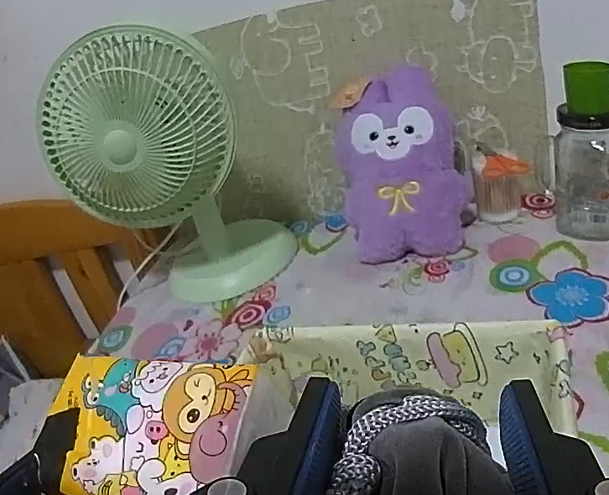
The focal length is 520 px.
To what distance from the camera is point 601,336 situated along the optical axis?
0.366 meters

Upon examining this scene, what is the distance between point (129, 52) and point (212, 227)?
0.245 metres

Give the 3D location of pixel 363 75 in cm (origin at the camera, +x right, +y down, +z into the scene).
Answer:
(6.7, -21.0, 60.8)

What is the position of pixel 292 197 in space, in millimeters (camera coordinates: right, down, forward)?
(-18, -68, 714)

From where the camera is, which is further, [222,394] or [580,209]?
[580,209]

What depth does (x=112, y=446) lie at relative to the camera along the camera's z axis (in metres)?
0.124

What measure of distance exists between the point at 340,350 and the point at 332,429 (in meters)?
0.215

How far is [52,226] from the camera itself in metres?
0.802

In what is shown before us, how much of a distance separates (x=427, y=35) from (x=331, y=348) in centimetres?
41.7

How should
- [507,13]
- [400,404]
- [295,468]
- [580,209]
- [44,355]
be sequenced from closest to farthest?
[295,468] < [400,404] < [580,209] < [507,13] < [44,355]

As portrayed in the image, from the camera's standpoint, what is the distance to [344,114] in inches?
23.07

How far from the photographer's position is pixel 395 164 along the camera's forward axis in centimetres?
53.3

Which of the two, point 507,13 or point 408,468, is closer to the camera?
point 408,468

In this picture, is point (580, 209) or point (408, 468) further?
point (580, 209)

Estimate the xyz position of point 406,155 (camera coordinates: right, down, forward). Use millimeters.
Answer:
(106, -97, 532)

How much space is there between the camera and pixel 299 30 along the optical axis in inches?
23.55

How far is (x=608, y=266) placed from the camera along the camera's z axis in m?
0.440

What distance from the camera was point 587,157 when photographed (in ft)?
1.475

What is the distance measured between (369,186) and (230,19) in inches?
11.37

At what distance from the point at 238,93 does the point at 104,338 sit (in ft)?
1.146

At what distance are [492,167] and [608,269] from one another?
0.168 meters

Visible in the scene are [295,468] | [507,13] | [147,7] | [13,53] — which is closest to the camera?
[295,468]

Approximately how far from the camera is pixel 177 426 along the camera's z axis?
12.2 centimetres
